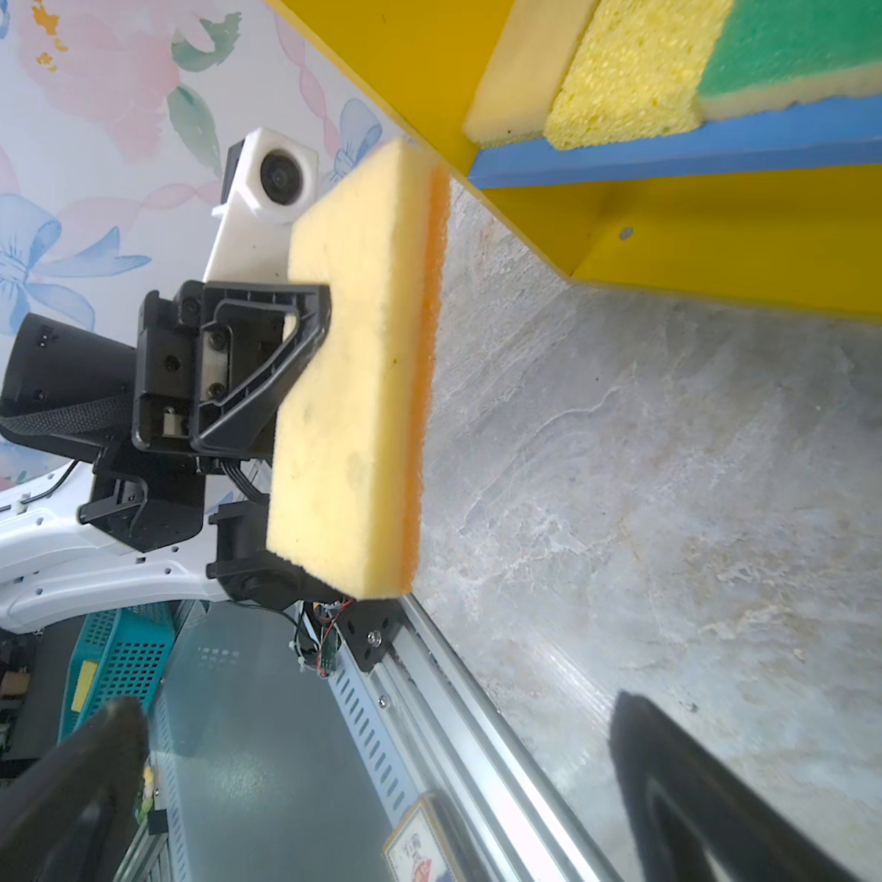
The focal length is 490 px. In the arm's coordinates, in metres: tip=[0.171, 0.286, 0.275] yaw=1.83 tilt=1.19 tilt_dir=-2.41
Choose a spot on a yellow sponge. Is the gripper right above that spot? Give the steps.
Yellow sponge: pixel (534, 50)
Where the gripper would land: (761, 725)
Gap right in the picture ≈ 0.035 m (measured parallel to the ground, though from here the point appears left of the landing spot)
Gap up in the picture ≈ 0.304 m
Picture right, in the arm's axes = (cos(yaw), sin(yaw)) = (cos(1.83), sin(1.83)) = (-0.256, 0.967)
Picture up, in the arm's axes = (-sin(yaw), cos(yaw)) = (-0.967, -0.256)
Move = gap right × picture right + gap up × picture up = 0.035 × (-0.256, 0.967) + 0.304 × (-0.967, -0.256) = (-0.303, -0.044) m
Target = tip + move = (0.171, 0.286) + (-0.303, -0.044) = (-0.132, 0.242) m
Distance to move = √((-0.303)² + (-0.044)²) = 0.306 m
Lined up (within 0.02 m)? 0.306 ≥ 0.02, so no
